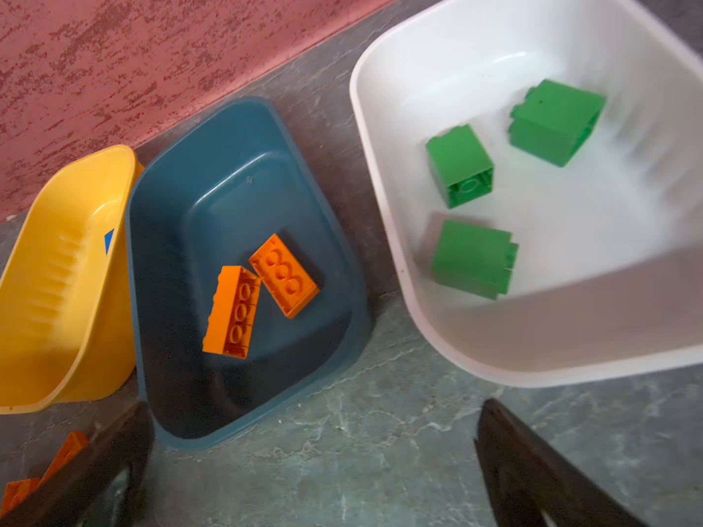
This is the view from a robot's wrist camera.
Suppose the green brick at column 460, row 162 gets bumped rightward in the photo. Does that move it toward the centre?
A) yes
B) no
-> B) no
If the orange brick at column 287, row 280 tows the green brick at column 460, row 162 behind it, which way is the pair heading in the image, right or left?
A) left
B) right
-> A) left
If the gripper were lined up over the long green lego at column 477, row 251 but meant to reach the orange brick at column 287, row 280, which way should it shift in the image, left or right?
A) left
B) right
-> A) left
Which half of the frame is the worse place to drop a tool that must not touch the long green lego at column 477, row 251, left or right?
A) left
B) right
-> B) right
